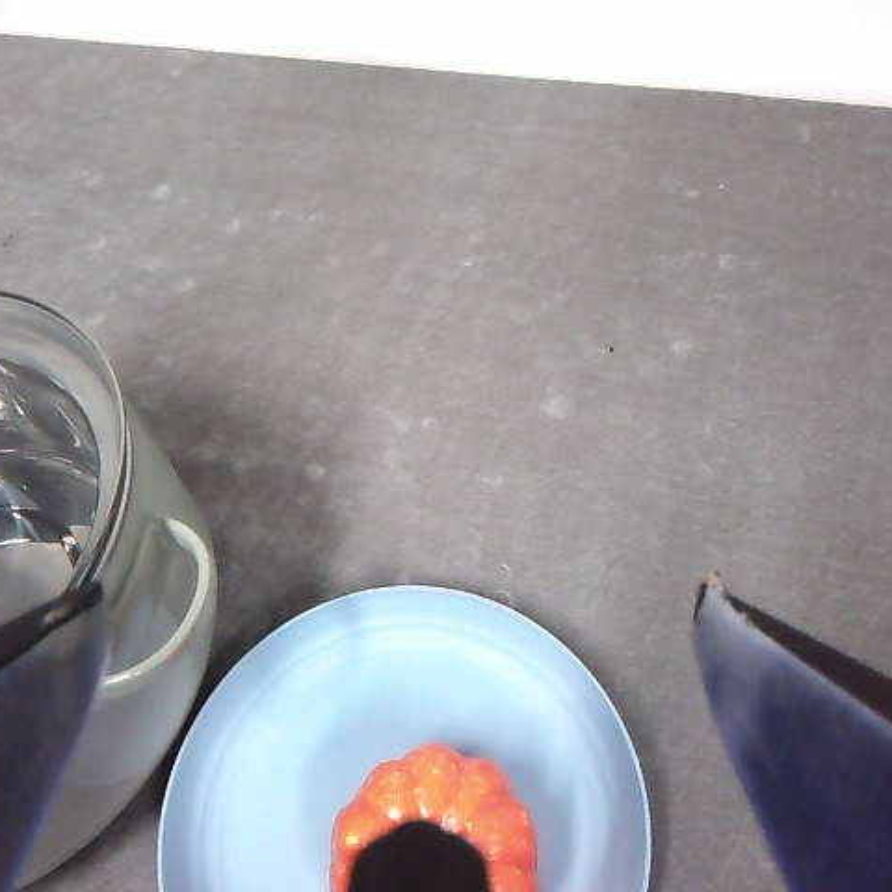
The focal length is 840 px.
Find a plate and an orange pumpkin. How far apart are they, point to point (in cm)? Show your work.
Plate: at (376, 673), depth ≈ 39.9 cm
Orange pumpkin: at (433, 785), depth ≈ 31.4 cm
Gap across the image ≈ 3.1 cm
Depth gap = 39.9 − 31.4 = 8.5 cm
Distance = √(gap across the image² + depth gap²) = √(3.1² + 8.5²) = 9.0 cm
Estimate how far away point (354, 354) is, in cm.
52.8
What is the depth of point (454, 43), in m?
0.699
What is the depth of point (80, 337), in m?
0.359
